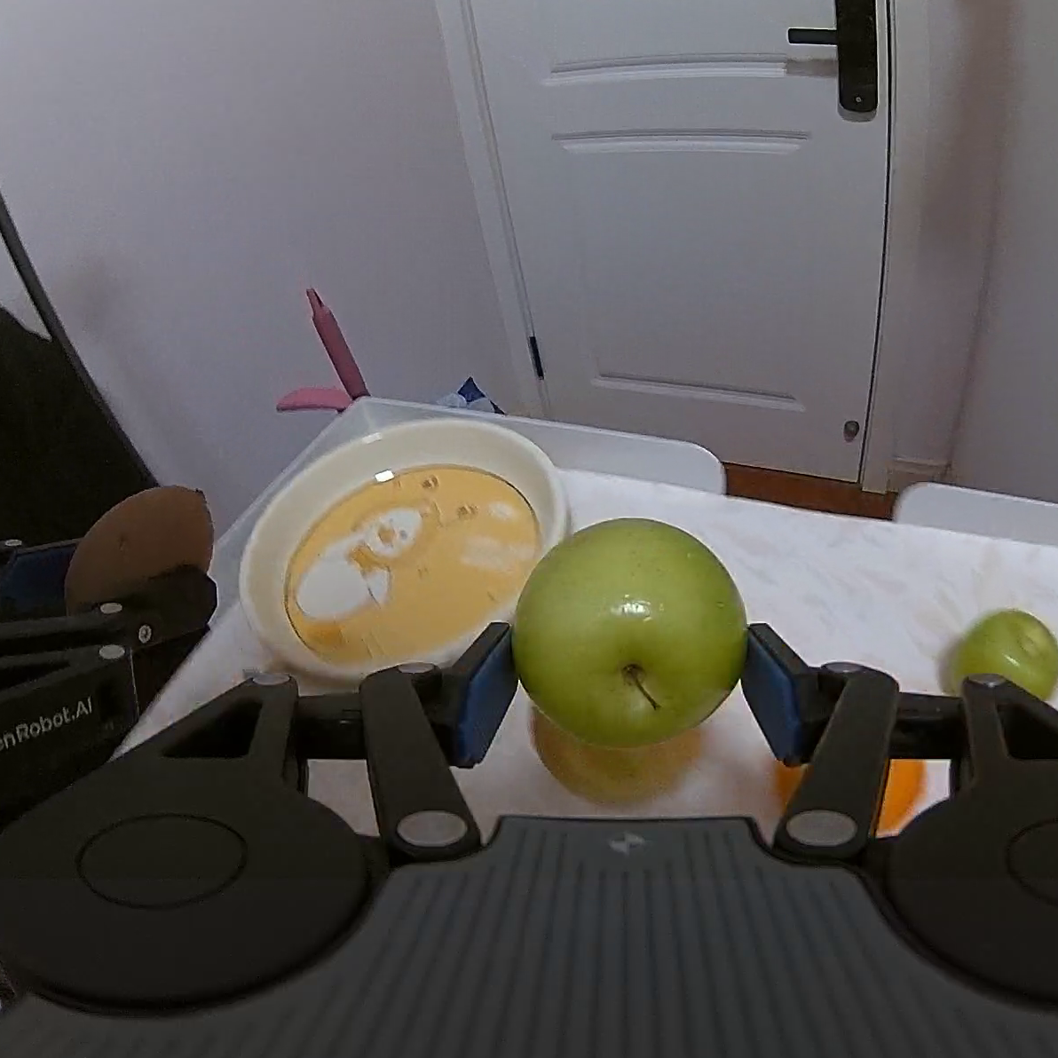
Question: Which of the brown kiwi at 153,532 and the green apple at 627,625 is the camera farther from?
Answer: the brown kiwi

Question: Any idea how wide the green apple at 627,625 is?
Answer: 4.4 centimetres

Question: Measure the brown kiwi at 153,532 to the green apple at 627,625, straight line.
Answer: 14.9 centimetres

